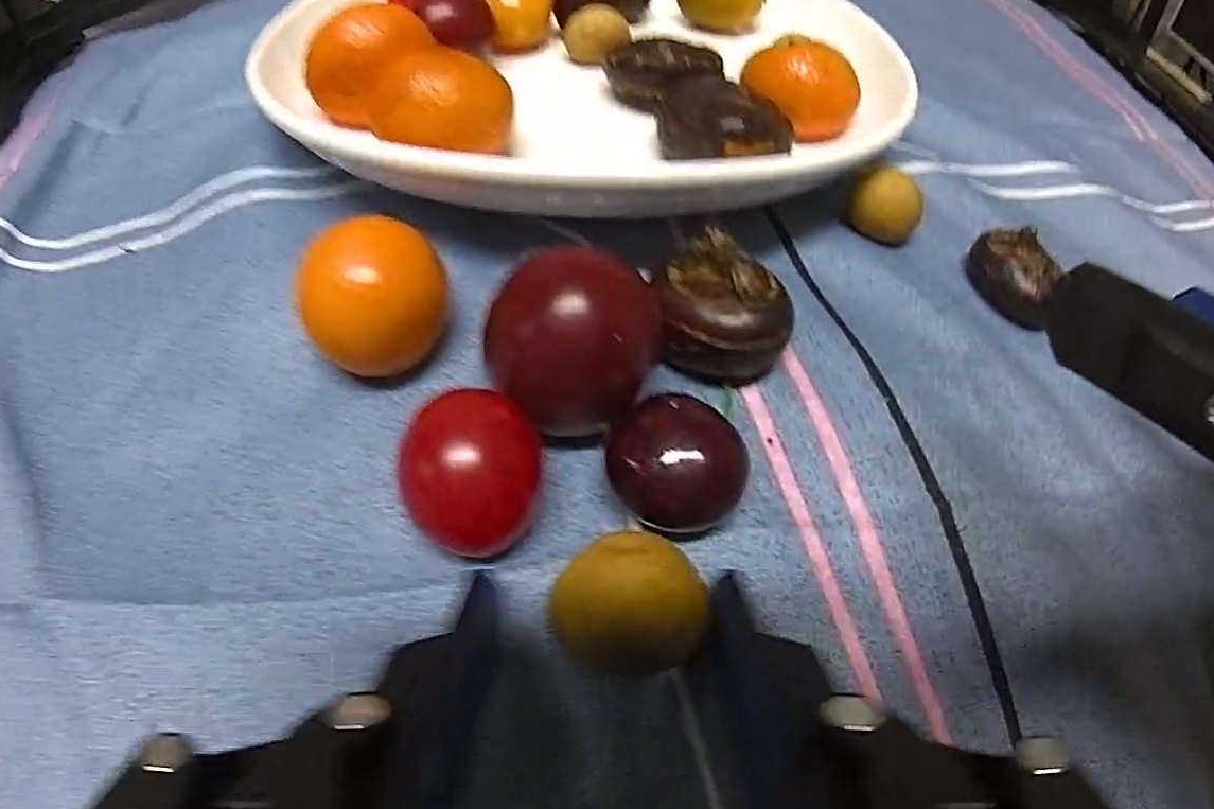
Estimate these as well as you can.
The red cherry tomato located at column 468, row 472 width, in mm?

28mm

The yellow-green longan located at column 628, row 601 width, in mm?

27mm

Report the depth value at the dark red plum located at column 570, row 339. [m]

0.127m

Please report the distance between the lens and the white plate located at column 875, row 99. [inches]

8.1in

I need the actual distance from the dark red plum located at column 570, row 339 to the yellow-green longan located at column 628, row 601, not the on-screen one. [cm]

5.2cm

